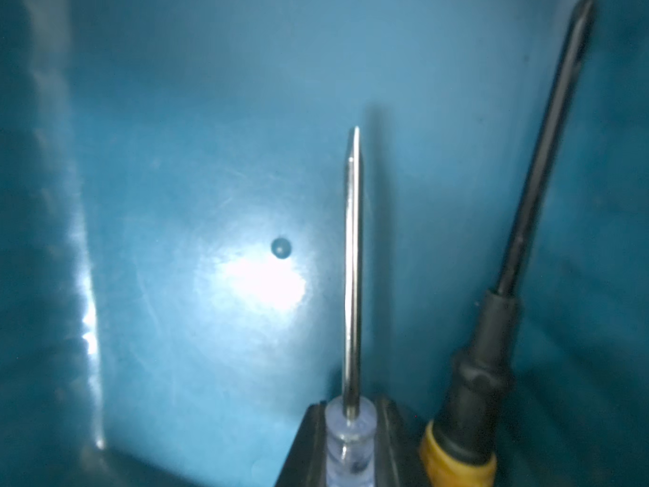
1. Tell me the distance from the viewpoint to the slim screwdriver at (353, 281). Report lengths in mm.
about 83 millimetres
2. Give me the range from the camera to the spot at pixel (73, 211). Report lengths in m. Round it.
about 0.10 metres
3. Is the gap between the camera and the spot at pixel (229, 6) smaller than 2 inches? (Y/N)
N
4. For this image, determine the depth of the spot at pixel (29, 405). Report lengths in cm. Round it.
about 11 centimetres
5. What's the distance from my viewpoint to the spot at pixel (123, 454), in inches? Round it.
about 5 inches
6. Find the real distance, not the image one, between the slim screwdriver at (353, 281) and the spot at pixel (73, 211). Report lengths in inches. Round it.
about 4 inches
